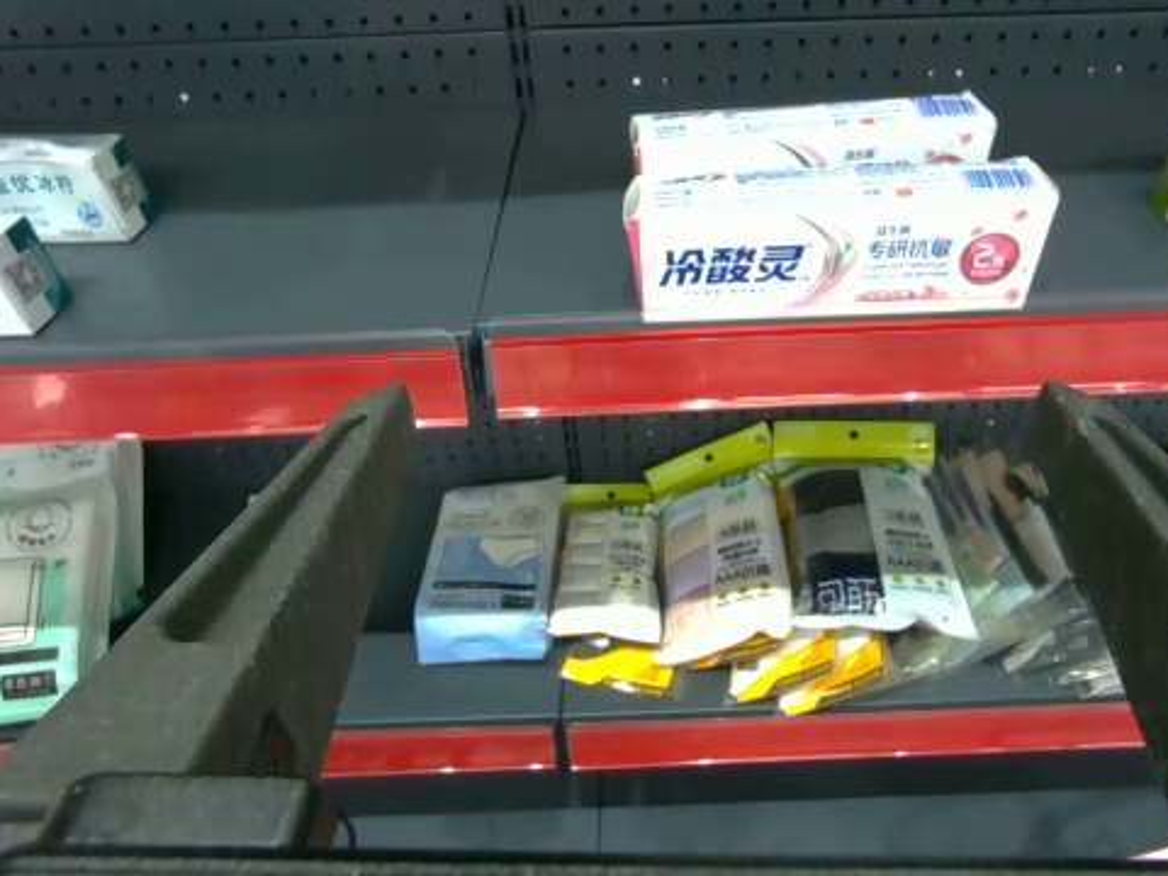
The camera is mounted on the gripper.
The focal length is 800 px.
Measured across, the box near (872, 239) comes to 63mm.
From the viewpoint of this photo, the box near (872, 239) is 347mm away.
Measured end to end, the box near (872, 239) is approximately 182mm.
